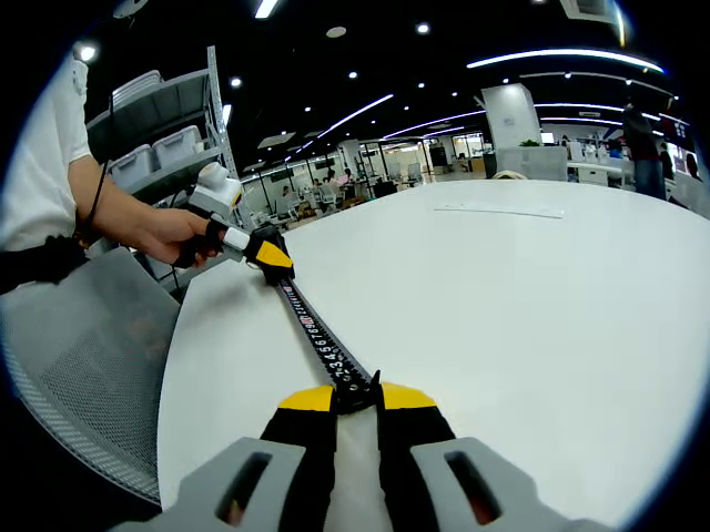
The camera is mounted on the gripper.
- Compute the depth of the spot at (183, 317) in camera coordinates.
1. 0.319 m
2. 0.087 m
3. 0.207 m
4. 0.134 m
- 1
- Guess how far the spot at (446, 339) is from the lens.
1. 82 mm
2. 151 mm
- 2
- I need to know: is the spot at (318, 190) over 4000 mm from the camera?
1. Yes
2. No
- 1
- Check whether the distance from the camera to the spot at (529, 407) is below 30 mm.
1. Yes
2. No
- 2
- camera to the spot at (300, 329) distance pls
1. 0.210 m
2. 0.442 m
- 1
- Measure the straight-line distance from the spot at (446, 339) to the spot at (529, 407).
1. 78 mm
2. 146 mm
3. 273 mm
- 1
